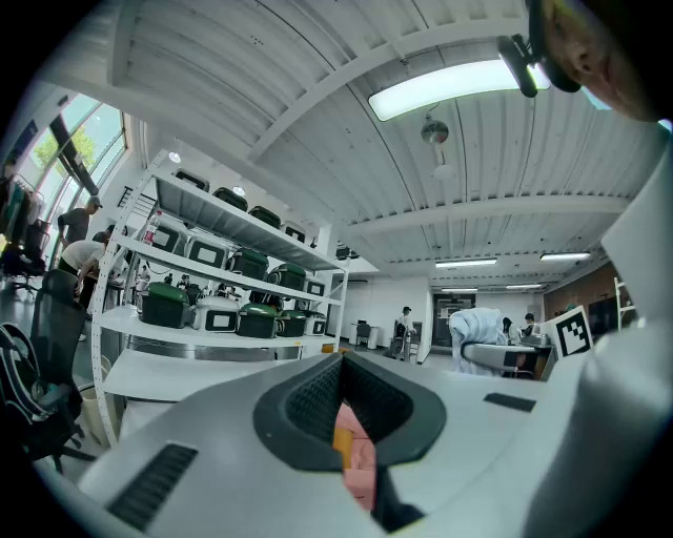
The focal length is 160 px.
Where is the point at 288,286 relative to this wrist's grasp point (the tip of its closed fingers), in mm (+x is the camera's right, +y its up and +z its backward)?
(-450, -92, -1253)

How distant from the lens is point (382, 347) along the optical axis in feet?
15.552

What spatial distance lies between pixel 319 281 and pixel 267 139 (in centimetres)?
155.9

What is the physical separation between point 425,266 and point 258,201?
15.941ft

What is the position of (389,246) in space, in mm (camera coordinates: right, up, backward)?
(1137, 528, -3427)

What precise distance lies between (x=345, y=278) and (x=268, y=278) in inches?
35.59

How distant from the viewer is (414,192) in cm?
183.4

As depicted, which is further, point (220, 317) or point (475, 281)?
point (475, 281)

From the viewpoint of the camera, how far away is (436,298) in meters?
5.771

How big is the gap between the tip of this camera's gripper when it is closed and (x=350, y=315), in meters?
5.571

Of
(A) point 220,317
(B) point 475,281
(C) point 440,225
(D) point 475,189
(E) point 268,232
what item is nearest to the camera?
(A) point 220,317

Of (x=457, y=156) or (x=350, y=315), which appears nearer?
(x=457, y=156)

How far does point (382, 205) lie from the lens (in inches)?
87.42

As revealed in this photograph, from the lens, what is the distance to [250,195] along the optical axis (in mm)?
3875

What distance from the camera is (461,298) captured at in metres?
5.276

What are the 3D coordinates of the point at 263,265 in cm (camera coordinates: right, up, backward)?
(-62.6, 3.9, -124.8)

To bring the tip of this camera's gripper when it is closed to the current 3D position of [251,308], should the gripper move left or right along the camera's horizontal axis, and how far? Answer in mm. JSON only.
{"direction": "left", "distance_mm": 659}

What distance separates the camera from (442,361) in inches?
157.27

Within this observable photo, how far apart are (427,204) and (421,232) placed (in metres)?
0.794

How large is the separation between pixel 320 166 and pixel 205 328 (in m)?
1.956

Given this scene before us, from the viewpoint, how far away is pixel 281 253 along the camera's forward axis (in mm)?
1714

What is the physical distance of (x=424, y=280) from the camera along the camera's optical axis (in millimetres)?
4834

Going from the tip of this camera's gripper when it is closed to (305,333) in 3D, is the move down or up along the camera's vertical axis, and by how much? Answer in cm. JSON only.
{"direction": "down", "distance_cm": 61.3}

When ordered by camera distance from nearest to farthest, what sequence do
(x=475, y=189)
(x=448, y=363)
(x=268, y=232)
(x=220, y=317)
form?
1. (x=220, y=317)
2. (x=268, y=232)
3. (x=475, y=189)
4. (x=448, y=363)

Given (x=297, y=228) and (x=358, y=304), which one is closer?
(x=297, y=228)

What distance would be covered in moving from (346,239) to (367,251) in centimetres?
73.8

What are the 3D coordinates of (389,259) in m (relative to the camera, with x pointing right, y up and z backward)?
(1.362, 0.294, -4.122)
